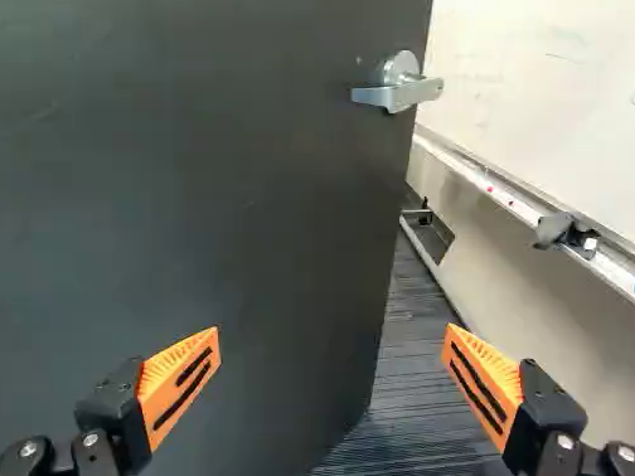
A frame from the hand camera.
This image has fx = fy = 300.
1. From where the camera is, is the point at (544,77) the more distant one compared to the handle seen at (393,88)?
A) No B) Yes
B)
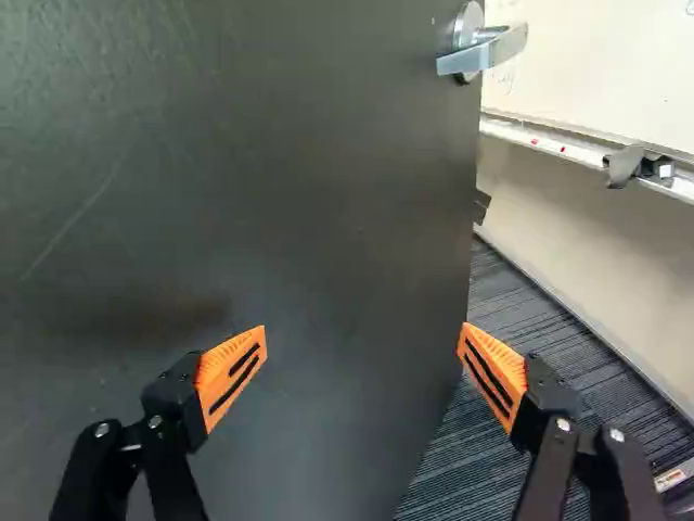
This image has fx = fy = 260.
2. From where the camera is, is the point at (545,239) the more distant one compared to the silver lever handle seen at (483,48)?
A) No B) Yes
B)
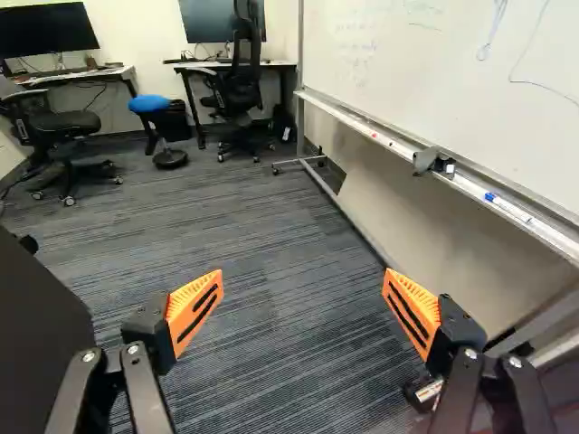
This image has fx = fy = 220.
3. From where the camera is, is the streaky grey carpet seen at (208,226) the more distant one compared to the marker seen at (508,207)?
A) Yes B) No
A)
